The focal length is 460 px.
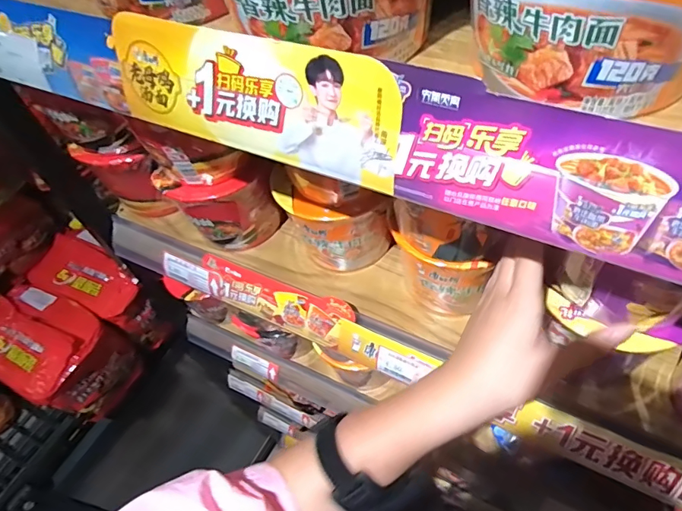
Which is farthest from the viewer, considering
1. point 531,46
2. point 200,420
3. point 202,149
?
point 200,420

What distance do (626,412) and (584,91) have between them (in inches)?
12.32

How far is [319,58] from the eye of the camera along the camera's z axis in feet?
0.81

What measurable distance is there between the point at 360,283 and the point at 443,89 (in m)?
0.31

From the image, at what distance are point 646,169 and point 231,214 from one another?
0.42 meters

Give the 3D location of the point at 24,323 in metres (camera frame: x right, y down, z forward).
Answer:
(-0.468, 0.102, 0.720)

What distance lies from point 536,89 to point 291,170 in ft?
0.89

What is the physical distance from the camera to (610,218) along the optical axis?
20.5cm

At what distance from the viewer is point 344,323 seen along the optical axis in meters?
0.48

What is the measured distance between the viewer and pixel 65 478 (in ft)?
2.50

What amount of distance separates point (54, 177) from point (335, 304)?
0.54 m

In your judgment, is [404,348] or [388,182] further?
[404,348]

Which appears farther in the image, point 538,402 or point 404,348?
point 404,348

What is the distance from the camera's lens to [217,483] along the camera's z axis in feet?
1.07

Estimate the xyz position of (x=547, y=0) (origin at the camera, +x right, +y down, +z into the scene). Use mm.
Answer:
(85, -105, 187)

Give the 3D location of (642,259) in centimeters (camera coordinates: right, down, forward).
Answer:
(14.1, 0.2, 20.5)

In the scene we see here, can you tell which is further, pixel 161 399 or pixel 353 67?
pixel 161 399

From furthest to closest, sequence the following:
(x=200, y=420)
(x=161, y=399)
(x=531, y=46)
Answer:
(x=200, y=420) > (x=161, y=399) > (x=531, y=46)

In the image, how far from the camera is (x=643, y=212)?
0.647ft

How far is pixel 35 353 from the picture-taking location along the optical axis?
2.308 ft

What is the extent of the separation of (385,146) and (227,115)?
4.29 inches

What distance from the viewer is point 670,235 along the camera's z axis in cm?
19.5

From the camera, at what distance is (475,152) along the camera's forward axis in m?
0.23
